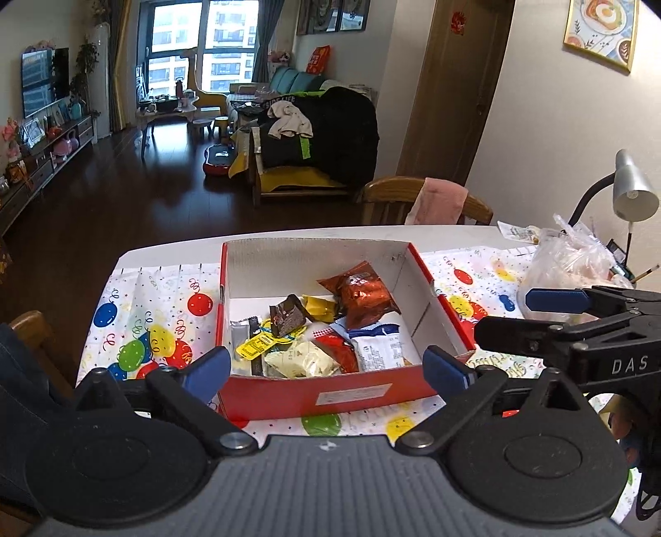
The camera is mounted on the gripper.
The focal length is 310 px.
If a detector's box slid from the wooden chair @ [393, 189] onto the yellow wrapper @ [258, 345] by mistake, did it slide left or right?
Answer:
Left.
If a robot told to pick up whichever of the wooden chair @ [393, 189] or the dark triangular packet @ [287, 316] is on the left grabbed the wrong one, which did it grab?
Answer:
The wooden chair.
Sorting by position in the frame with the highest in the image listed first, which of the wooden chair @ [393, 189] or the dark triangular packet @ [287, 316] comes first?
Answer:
The wooden chair.
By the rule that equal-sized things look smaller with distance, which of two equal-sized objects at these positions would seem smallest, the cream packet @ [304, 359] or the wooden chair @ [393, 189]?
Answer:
The wooden chair.
